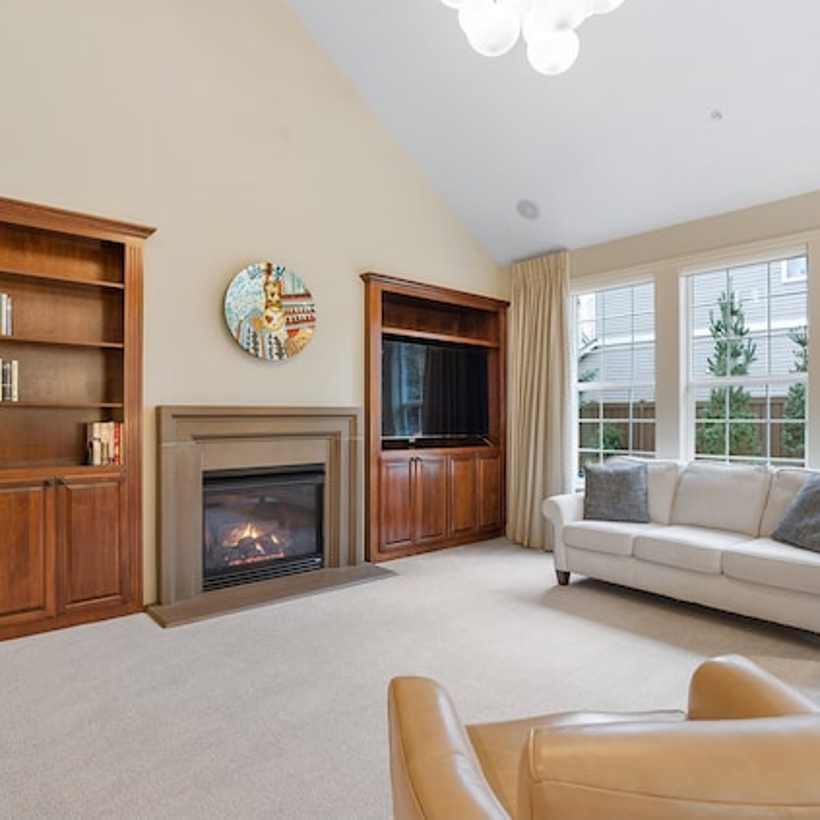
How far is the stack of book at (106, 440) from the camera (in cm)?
354.9
